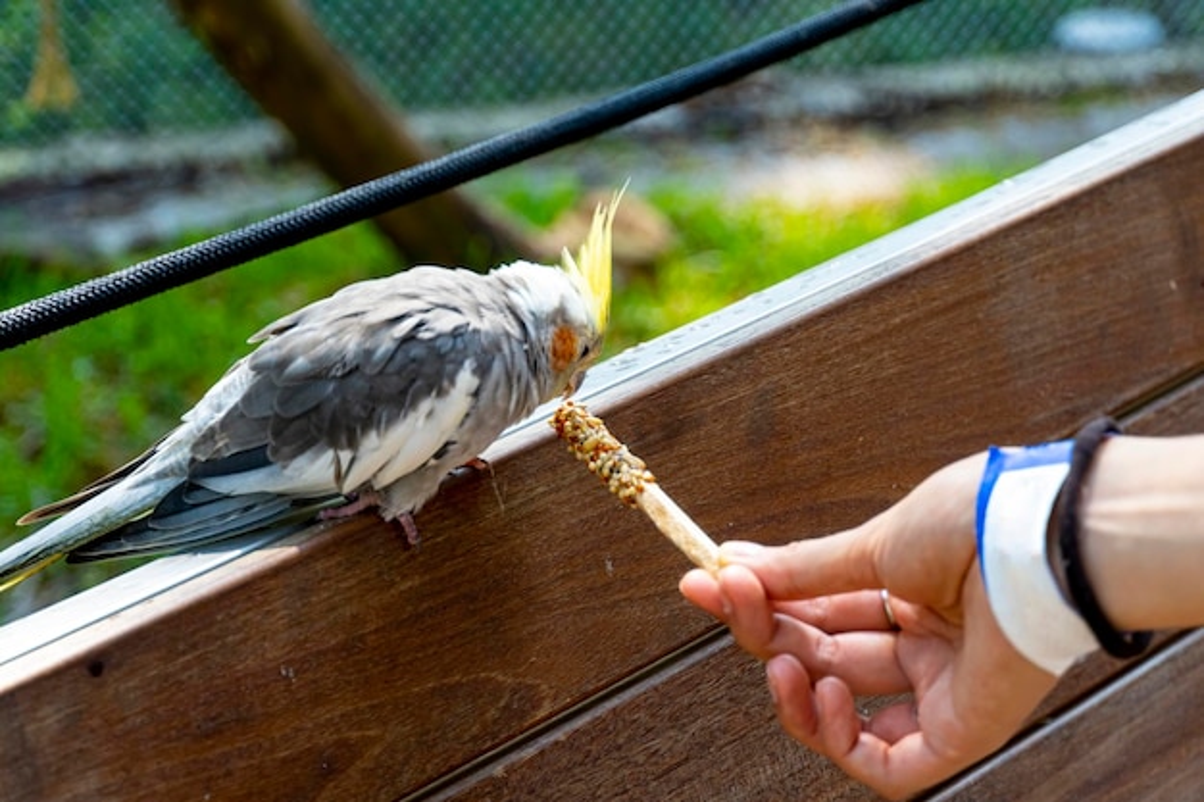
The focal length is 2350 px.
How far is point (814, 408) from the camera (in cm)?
80.0
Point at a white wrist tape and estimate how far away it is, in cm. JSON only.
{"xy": [1028, 554], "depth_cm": 61.7}
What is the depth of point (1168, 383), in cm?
89.6
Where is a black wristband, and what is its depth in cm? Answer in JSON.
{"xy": [1076, 552], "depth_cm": 61.3}
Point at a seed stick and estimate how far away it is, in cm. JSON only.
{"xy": [631, 481], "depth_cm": 71.0}
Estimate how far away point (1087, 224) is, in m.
0.86
